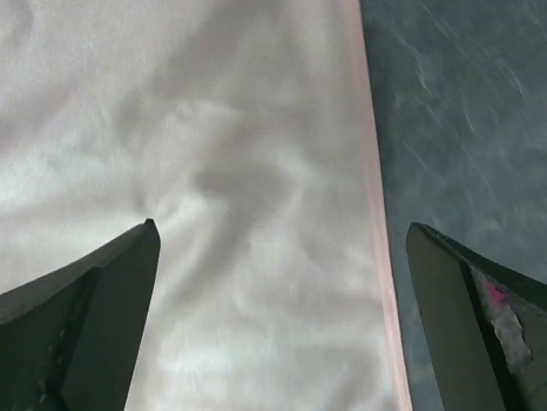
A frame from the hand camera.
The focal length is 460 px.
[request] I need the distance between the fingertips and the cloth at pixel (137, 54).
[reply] ~93 mm
